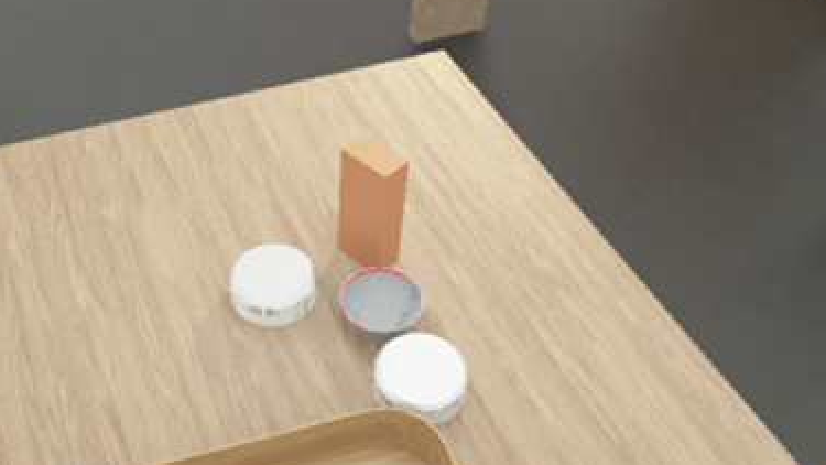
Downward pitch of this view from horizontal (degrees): 45 degrees
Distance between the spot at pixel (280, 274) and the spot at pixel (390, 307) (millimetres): 115 millimeters
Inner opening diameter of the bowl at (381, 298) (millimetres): 78 millimeters
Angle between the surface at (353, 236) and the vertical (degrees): 0 degrees
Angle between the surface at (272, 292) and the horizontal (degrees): 2 degrees
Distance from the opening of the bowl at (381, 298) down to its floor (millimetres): 30 millimeters
